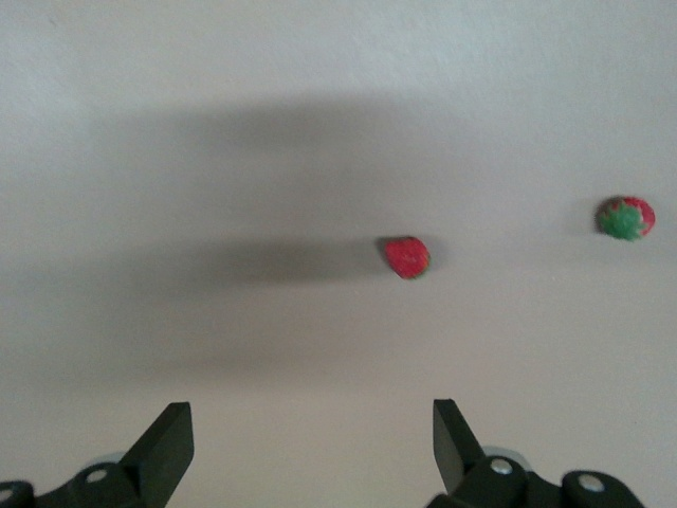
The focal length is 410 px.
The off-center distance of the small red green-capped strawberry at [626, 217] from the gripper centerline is 221mm to the right.
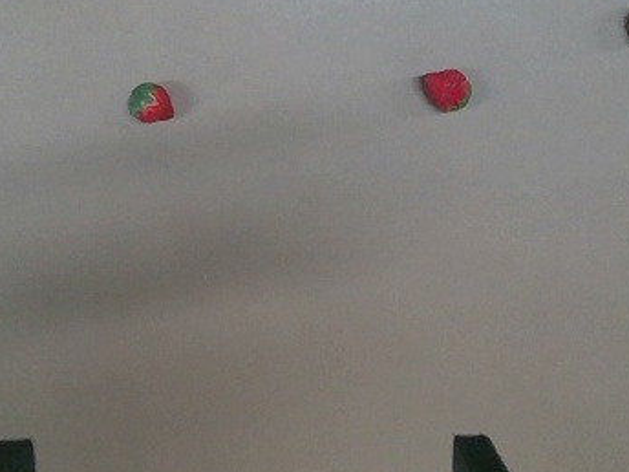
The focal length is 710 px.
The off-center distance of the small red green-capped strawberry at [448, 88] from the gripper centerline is 136mm to the right.
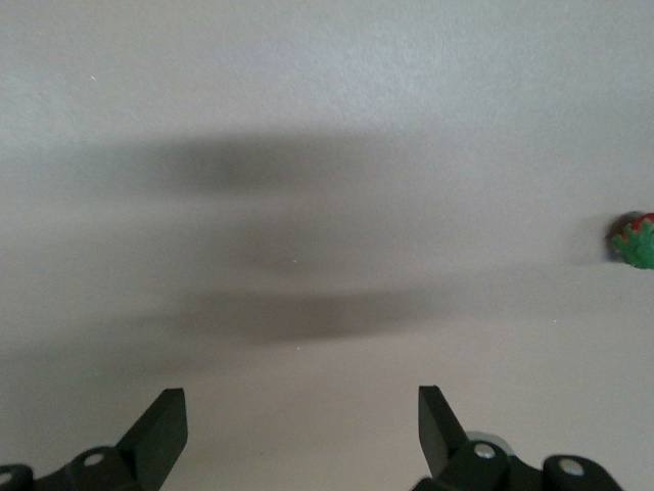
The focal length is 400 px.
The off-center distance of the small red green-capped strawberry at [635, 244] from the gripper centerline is 181mm to the right.
